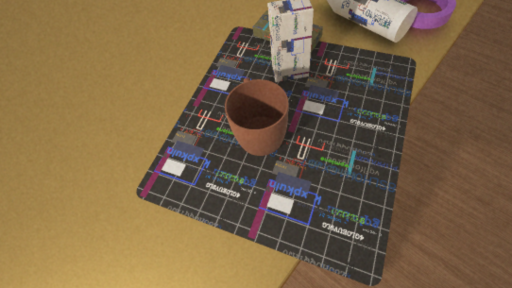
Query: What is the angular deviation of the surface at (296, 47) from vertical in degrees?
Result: 0 deg
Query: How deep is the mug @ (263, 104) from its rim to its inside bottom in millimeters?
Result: 79 mm
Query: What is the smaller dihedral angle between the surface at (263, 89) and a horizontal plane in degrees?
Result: 89 deg
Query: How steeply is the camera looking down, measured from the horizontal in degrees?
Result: 60 deg
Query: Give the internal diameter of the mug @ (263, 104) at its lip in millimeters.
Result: 81 mm
